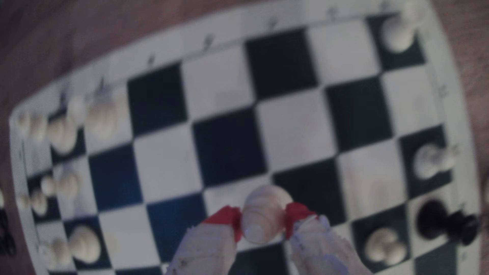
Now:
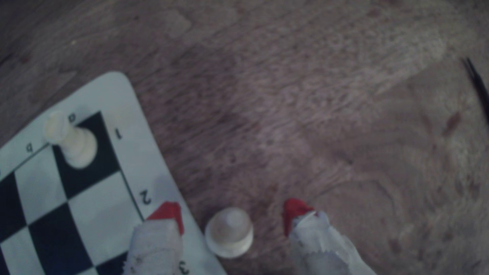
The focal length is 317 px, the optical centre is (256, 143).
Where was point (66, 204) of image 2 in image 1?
[376, 78]
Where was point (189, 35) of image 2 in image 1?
out of view
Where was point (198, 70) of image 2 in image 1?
[462, 20]
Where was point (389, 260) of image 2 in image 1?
out of view
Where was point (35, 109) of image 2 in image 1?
out of view
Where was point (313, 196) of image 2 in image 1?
out of view
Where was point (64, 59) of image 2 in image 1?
out of view
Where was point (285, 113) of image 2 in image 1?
out of view
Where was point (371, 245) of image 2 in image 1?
out of view
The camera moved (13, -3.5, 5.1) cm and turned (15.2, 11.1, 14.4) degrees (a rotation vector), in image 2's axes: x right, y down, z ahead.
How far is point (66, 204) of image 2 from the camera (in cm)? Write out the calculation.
Match in image 1: (376, 78)
Lens distortion: too large to triangulate
Depth ≈ 13.3 cm
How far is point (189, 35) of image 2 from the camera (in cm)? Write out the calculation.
Match in image 1: out of view, so can't triangulate
Depth ≈ 17.4 cm
